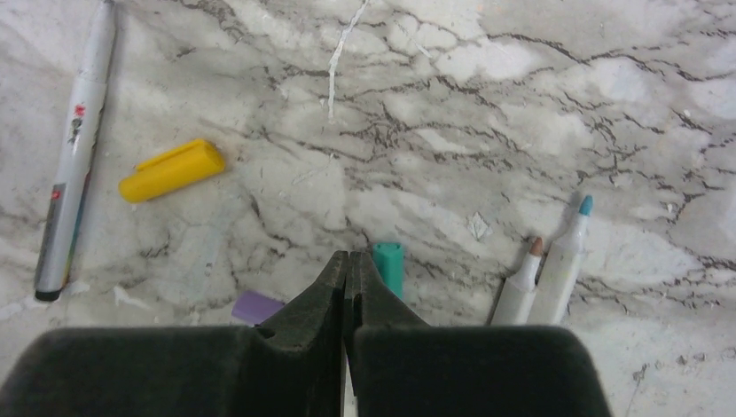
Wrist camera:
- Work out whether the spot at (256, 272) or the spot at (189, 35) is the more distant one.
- The spot at (256, 272)
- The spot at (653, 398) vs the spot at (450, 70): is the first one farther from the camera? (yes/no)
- Yes
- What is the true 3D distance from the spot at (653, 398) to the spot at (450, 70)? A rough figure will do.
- 17cm
